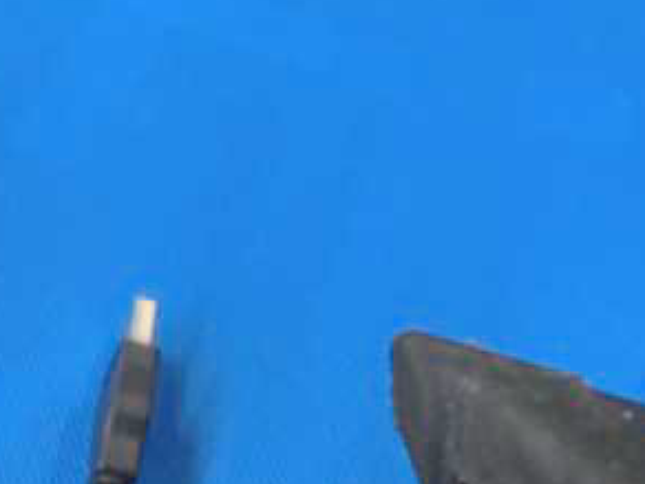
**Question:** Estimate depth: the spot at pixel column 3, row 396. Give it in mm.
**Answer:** roughly 263 mm

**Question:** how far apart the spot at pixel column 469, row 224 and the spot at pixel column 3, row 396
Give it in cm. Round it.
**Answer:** roughly 11 cm

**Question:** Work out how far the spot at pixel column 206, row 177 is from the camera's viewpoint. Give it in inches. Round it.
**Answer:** roughly 12 in

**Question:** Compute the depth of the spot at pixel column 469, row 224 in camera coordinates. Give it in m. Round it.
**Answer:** roughly 0.31 m

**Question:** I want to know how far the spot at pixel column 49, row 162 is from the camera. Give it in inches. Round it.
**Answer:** roughly 12 in

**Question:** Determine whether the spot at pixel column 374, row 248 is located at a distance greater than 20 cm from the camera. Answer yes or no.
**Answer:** yes

